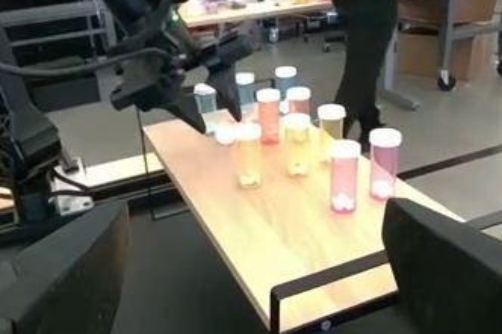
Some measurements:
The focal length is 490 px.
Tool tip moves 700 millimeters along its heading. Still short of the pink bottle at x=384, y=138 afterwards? No.
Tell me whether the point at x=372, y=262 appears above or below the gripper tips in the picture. Below.
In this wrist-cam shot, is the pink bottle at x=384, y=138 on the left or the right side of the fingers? right
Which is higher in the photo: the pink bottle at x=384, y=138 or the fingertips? The pink bottle at x=384, y=138.
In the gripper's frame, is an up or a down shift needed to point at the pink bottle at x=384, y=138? Down.
